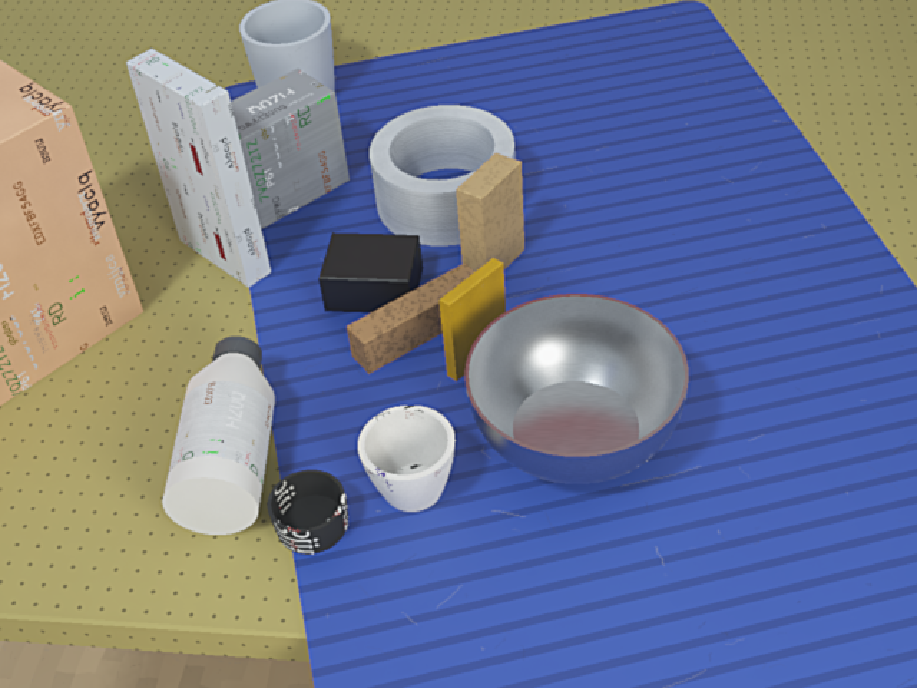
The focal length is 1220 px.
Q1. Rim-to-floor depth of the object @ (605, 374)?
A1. 50 millimeters

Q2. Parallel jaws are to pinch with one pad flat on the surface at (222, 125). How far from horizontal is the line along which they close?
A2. 0 degrees

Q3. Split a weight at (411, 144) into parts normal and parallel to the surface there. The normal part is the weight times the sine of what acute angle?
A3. 0 degrees

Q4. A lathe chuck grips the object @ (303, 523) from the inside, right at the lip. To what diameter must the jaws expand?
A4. 40 millimeters

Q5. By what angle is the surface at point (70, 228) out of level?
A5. 90 degrees

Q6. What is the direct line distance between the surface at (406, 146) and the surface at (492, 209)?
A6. 135 millimeters

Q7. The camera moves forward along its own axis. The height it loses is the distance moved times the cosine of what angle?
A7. 45 degrees

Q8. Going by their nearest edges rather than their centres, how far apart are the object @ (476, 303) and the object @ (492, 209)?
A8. 46 millimeters

